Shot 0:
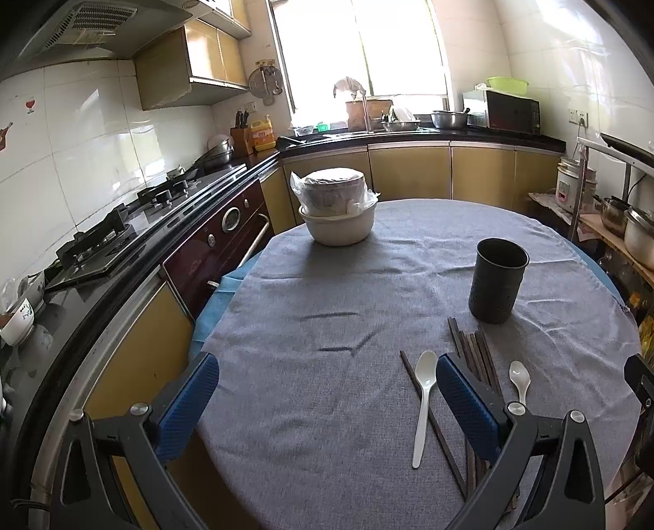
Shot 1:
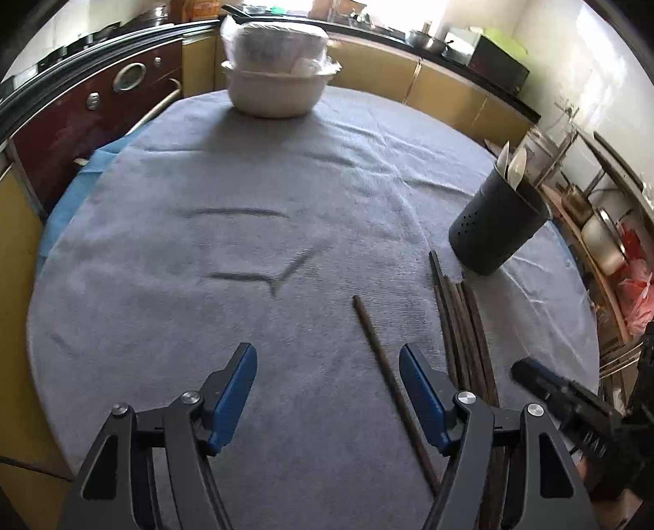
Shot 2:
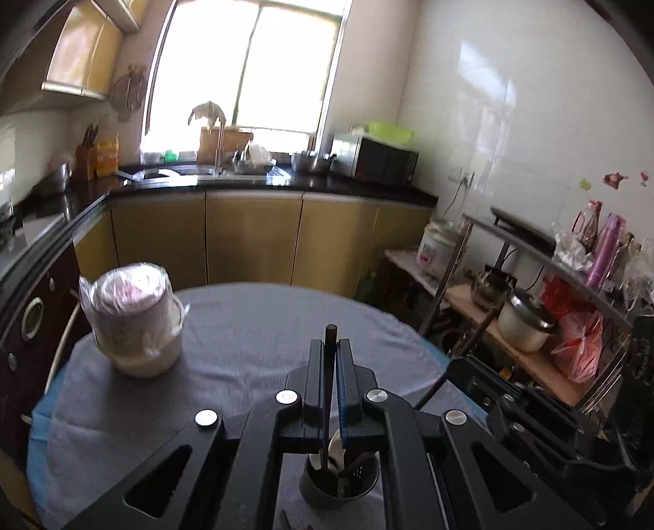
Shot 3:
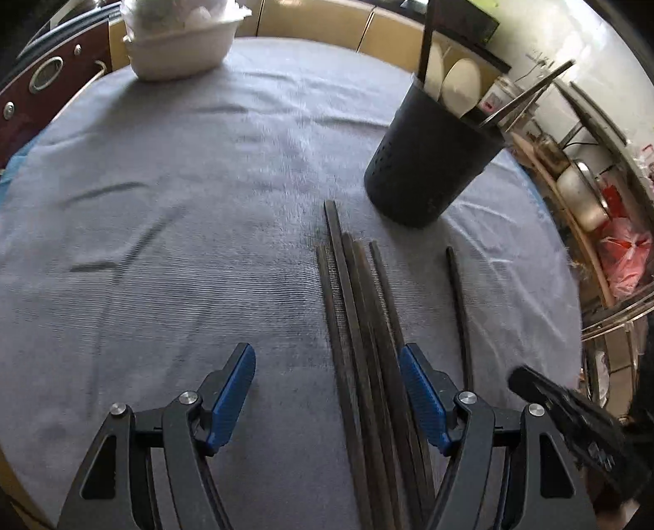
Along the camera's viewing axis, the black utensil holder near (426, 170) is 15.3 centimetres out.
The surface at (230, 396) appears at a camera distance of 7.9 centimetres.
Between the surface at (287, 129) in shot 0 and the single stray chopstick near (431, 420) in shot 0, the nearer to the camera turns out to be the single stray chopstick near (431, 420) in shot 0.
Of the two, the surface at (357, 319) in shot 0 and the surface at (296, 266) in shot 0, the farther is the surface at (296, 266) in shot 0.
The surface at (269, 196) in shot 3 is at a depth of 17.8 centimetres.
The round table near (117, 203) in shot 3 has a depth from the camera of 14.2 centimetres.
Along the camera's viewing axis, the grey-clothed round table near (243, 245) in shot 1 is 20.1 centimetres out.
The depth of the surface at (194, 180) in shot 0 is 85.4 centimetres.
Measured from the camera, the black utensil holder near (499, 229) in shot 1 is 20.1 centimetres away.
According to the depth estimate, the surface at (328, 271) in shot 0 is 50.7 centimetres from the camera.
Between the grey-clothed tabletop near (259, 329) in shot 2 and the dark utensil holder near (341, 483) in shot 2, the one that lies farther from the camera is the grey-clothed tabletop.
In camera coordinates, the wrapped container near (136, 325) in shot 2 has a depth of 28.6 centimetres.
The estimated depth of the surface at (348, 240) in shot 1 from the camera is 22.9 centimetres.
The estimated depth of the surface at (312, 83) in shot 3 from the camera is 28.9 centimetres.
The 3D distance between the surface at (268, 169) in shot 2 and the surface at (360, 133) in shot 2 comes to 54.8 centimetres.
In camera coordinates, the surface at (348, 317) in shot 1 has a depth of 18.5 centimetres.
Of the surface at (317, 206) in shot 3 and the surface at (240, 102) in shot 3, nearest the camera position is the surface at (317, 206) in shot 3.
